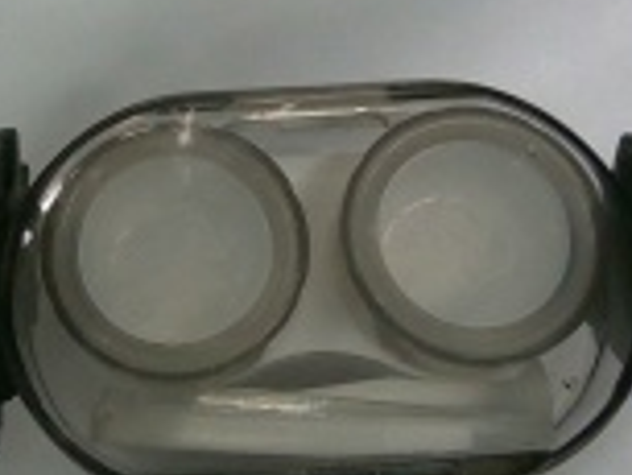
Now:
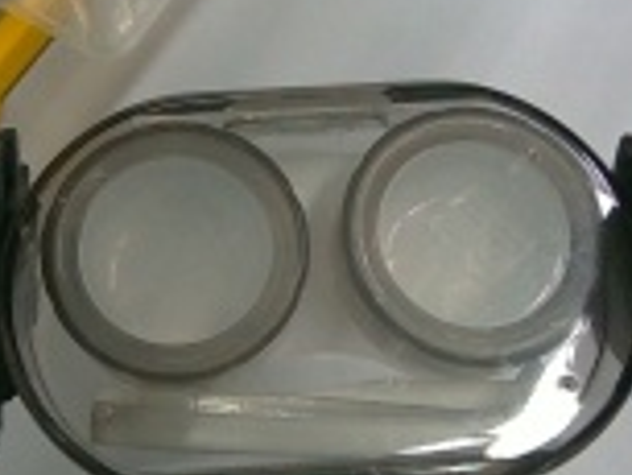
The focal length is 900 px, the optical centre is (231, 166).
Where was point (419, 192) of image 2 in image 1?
moved
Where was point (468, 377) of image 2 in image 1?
moved
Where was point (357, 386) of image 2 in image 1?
moved
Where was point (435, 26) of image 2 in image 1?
out of view
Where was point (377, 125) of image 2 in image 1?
moved
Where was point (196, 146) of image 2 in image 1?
moved
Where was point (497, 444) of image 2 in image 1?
moved
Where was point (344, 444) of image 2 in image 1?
moved
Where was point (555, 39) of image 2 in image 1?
out of view
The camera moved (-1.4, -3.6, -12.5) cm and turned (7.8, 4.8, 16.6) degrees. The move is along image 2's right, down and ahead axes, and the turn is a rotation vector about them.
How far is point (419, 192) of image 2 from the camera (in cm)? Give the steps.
Match in image 1: it moved, so can't triangulate
Estimated depth: about 8.0 cm
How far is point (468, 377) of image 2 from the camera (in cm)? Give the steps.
Match in image 1: it moved, so can't triangulate
Estimated depth: about 7.7 cm
